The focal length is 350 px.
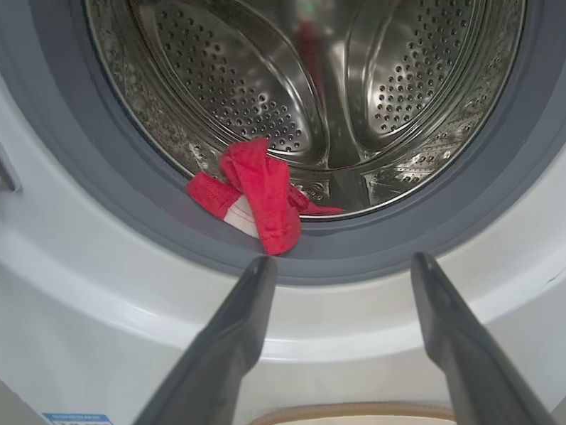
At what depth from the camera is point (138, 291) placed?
11.82 inches

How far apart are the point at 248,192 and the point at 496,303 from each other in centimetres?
22.6

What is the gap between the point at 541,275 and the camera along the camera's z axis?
0.24 meters

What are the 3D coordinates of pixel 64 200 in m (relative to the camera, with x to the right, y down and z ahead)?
(-0.143, -0.008, 0.253)

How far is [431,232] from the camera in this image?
250mm

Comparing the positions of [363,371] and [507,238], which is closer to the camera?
[507,238]

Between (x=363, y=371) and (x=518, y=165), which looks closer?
(x=518, y=165)

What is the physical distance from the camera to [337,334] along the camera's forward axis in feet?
1.01

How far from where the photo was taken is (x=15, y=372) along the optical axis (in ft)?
1.10

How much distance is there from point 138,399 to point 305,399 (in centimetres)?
16.3

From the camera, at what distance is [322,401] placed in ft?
1.15

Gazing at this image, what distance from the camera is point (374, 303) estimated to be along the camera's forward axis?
0.948 feet

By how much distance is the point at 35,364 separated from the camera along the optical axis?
1.069ft

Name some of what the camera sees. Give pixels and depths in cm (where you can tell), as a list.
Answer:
- red garment (258, 195): 27.1 cm
- grey gasket (555, 116): 19.2 cm
- perforated steel drum (229, 81)

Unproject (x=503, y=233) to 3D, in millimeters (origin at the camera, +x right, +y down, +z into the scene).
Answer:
(166, 15, 235)

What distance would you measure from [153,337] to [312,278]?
5.52 inches

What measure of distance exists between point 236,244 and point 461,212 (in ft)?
0.57
